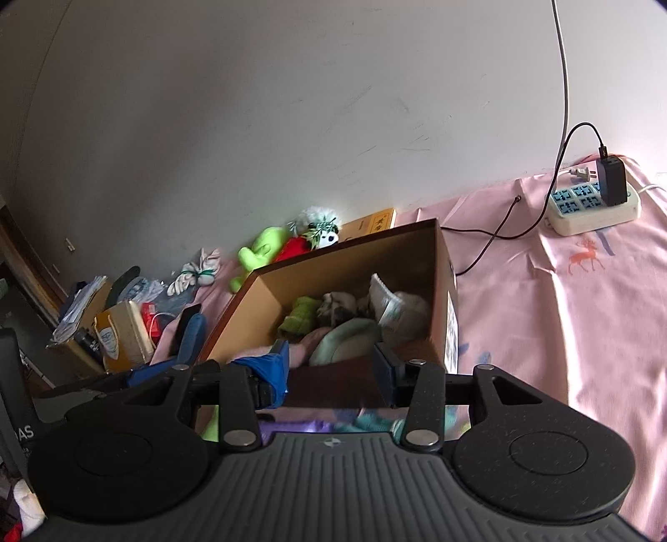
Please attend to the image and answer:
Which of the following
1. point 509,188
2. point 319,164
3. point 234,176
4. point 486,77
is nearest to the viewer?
point 486,77

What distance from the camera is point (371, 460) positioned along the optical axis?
0.050 meters

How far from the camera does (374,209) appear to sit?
2.297 ft

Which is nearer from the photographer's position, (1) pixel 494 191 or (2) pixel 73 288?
(1) pixel 494 191

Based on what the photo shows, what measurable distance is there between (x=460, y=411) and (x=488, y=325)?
129 mm

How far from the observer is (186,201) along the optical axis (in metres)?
0.832

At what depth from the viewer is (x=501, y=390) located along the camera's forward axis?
75mm

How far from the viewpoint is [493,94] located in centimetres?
46.3

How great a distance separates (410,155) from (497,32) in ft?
1.067

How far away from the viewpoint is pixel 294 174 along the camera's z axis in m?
0.697

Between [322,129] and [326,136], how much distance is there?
1.6 centimetres

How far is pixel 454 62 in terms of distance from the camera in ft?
1.474

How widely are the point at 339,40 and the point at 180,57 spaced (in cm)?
39.6

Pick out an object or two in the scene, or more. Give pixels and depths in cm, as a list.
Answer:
- pale green cloth [346, 338]: 37.3 cm
- rolled green towel [298, 317]: 49.2 cm
- power strip [592, 204]: 33.7 cm
- brown cardboard box [442, 267]: 32.3 cm

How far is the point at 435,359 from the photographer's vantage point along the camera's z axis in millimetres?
247

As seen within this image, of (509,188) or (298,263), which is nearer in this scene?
(298,263)

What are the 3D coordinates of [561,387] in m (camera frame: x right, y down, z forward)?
(0.221, 0.113, 0.226)

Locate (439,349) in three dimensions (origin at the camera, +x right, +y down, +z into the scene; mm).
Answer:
(92, 68, 253)
